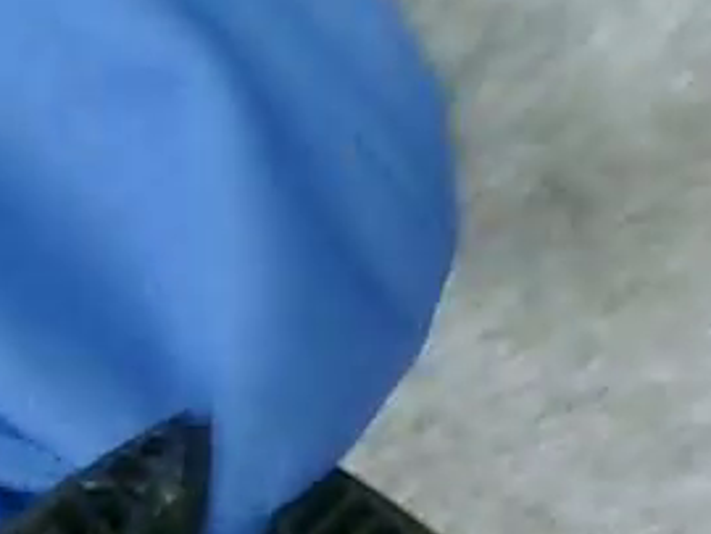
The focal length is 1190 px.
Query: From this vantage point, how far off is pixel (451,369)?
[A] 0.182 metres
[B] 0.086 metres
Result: A
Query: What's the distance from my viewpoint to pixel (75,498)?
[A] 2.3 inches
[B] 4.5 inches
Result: B
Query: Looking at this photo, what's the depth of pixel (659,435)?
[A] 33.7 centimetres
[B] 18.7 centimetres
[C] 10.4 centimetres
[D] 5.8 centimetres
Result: B
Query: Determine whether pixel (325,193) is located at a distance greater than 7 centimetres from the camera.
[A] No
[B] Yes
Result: B
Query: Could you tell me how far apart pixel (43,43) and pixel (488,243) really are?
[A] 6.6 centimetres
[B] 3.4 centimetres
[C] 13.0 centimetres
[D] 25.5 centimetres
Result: A
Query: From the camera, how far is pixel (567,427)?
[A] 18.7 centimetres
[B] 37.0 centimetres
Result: A
